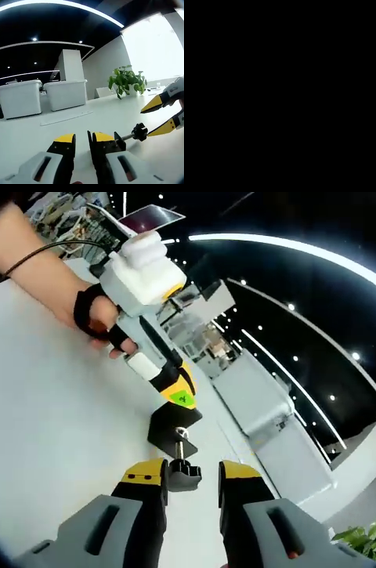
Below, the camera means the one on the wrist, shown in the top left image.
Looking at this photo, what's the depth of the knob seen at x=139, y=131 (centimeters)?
11.9 cm.
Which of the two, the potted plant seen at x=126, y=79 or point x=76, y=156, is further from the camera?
The potted plant seen at x=126, y=79.
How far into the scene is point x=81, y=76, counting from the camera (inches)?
121.6 in.
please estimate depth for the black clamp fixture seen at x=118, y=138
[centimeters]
12.3 cm.
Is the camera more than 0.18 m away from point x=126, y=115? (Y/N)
Y.
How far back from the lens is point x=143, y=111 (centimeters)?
13.3 cm.
